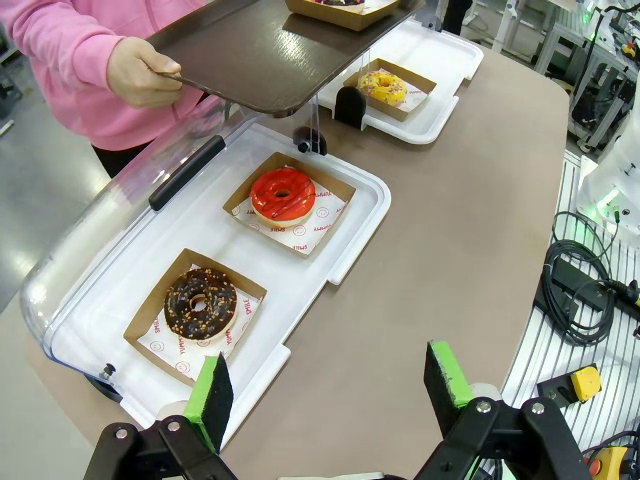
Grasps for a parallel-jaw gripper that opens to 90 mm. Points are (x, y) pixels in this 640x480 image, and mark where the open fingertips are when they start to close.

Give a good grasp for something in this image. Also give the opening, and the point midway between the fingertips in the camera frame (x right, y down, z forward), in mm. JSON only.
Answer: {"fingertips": [[166, 164], [197, 193]], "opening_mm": 53, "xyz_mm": [-126, -61, 308]}

